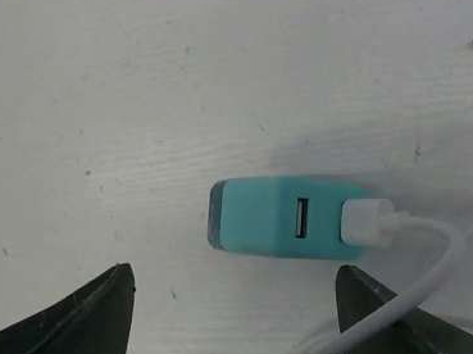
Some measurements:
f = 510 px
The teal plug @ <263, 216> lies roughly 2.8 cm from the fingertips.
